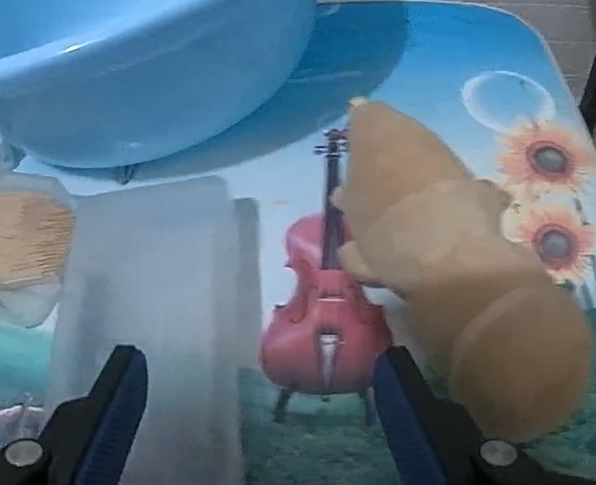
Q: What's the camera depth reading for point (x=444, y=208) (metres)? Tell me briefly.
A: Somewhere near 0.142 m.
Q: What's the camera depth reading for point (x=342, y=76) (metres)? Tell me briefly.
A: Somewhere near 0.254 m.
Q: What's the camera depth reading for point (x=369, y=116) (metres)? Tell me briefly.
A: Somewhere near 0.163 m.
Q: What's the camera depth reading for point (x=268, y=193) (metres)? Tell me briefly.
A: Somewhere near 0.213 m.
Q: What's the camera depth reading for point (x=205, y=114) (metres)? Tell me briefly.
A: Somewhere near 0.202 m.
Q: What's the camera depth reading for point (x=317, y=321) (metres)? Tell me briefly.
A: Somewhere near 0.176 m.
